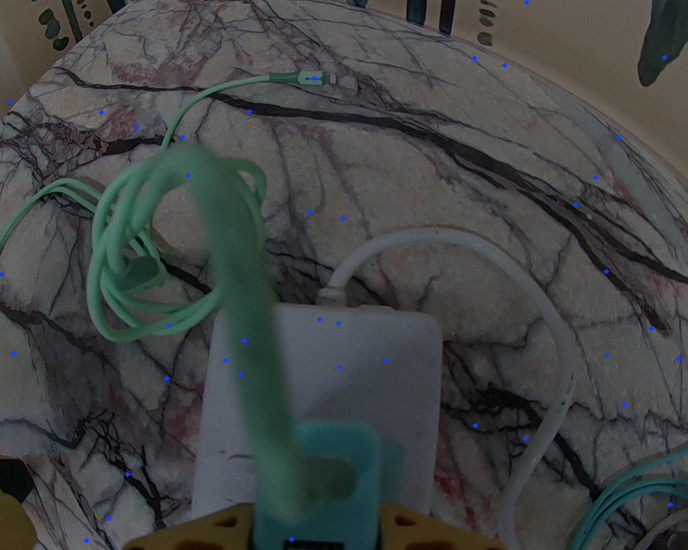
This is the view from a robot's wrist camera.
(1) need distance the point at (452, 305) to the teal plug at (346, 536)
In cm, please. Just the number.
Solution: 11.3
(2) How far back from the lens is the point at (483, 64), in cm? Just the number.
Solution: 22.6
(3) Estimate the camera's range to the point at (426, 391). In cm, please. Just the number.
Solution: 12.1
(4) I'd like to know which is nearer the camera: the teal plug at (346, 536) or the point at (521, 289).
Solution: teal plug at (346, 536)
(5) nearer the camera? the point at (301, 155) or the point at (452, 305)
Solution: point at (452, 305)
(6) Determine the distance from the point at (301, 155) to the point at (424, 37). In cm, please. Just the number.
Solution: 13.9
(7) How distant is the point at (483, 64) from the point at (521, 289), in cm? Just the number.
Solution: 15.9
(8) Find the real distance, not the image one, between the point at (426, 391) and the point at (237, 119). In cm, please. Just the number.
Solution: 17.3
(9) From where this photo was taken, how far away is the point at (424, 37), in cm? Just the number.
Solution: 23.7
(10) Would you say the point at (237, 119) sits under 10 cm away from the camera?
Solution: no
